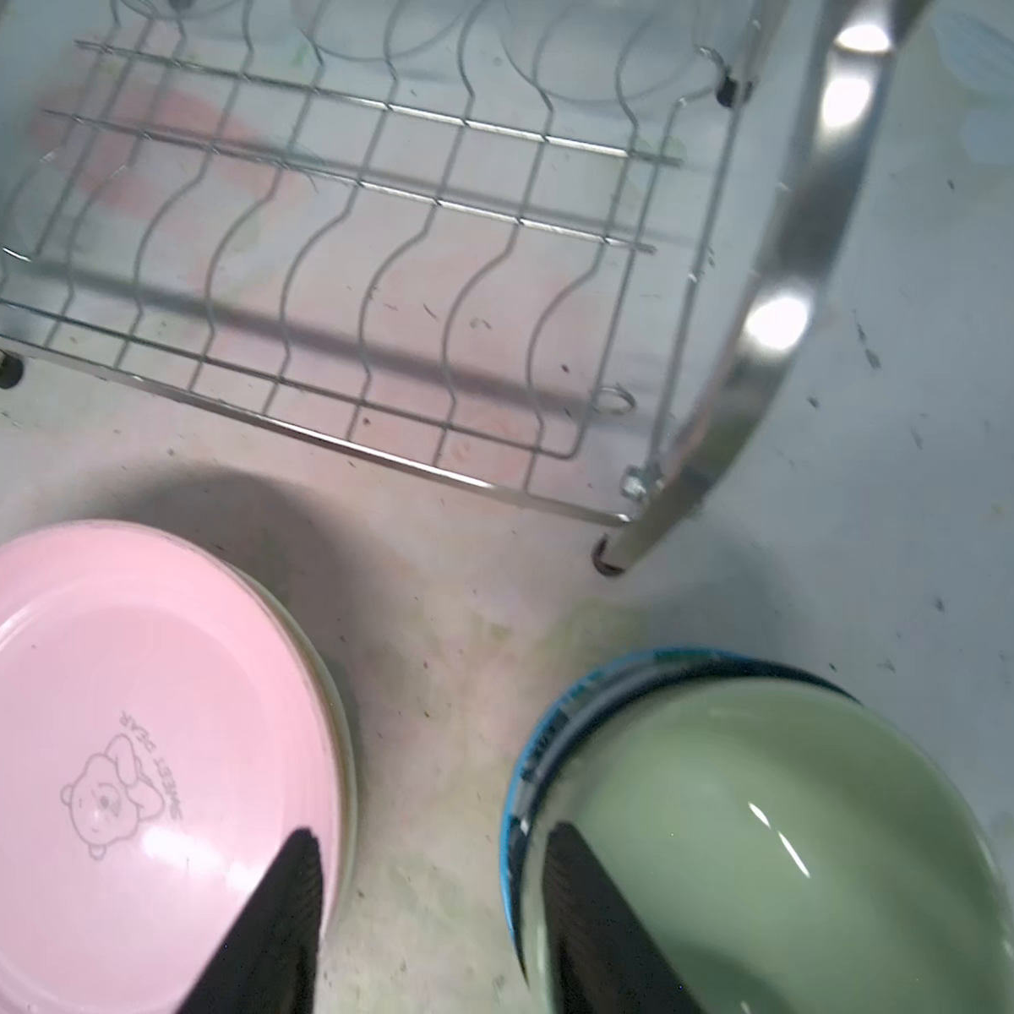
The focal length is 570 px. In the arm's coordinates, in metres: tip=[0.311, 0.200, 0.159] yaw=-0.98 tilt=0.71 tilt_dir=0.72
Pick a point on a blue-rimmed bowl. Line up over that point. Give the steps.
Blue-rimmed bowl: at (520, 791)
Going straight down, the gripper lands at: (458, 750)
Offset right in the image ≈ 0.022 m
Offset up in the image ≈ -0.004 m
Image right, in the arm's axes = (cos(yaw), sin(yaw)) = (cos(-0.98), sin(-0.98)) = (0.557, -0.830)
Image up, in the arm's axes = (-sin(yaw), cos(yaw)) = (0.830, 0.557)
Move = offset right * image right + offset up * image up = 0.022 * (0.557, -0.830) + (-0.004) * (0.830, 0.557) = (0.009, -0.020) m
New position = tip + move = (0.311, 0.200) + (0.009, -0.020) = (0.320, 0.180) m
Distance to move = sqrt(0.009^2 + (-0.020)^2) = 0.022 m
Lined up already (within 0.02 m)? 0.022 >= 0.02, so no
